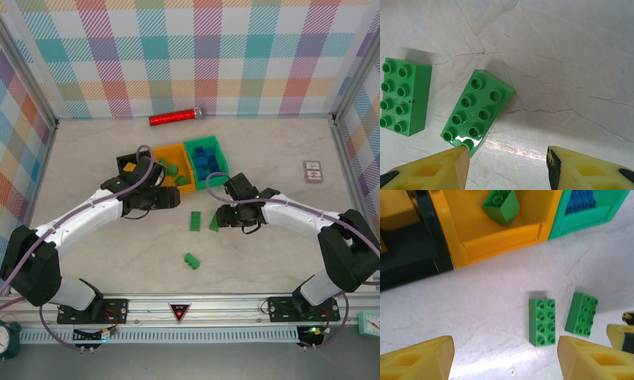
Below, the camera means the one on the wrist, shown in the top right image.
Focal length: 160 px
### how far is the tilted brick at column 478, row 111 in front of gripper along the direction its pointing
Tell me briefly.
The tilted brick at column 478, row 111: 2.9 cm.

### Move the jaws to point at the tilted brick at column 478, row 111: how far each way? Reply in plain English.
2.1 cm left and 1.1 cm up to line up with the tilted brick at column 478, row 111.

